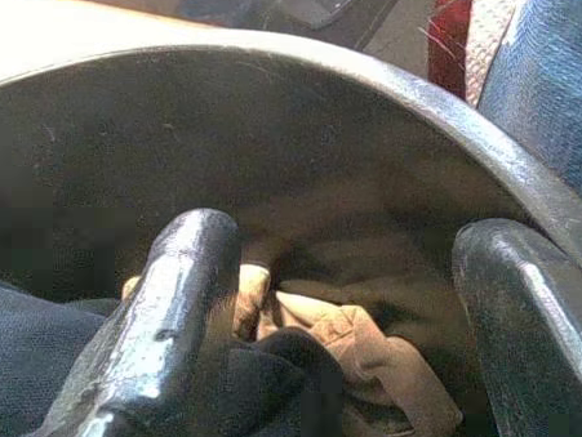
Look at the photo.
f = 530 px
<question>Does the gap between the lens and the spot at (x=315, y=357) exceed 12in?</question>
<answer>No</answer>
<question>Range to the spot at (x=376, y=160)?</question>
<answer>6.1in</answer>
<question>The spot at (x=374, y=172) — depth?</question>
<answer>6.3in</answer>
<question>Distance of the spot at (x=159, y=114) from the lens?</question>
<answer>7.5in</answer>
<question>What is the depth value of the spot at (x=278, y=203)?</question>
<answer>8.2in</answer>
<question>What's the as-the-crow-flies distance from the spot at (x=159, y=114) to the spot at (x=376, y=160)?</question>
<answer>3.3in</answer>
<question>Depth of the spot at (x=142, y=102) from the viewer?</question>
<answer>7.3in</answer>
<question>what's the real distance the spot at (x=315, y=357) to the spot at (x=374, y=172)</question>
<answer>2.6in</answer>
